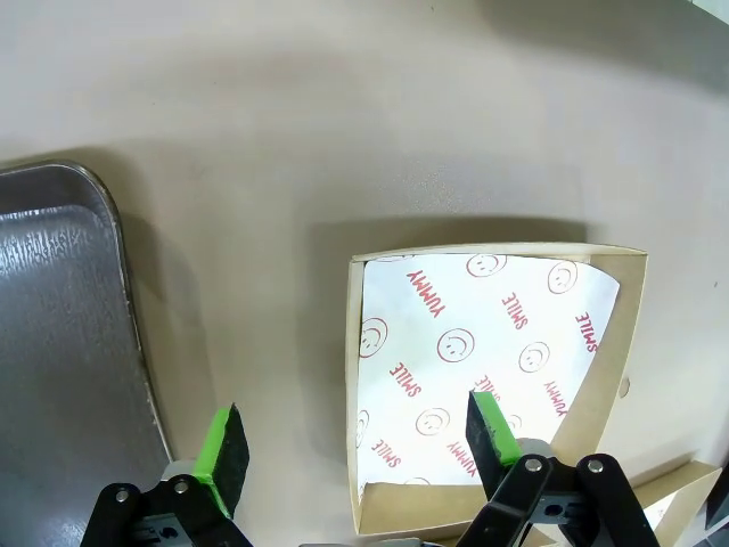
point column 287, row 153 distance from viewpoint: 0.153m
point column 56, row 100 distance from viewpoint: 0.131m
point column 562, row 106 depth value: 0.158m
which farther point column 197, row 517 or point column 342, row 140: Point column 342, row 140
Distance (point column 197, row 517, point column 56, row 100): 0.171m
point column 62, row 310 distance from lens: 0.154m
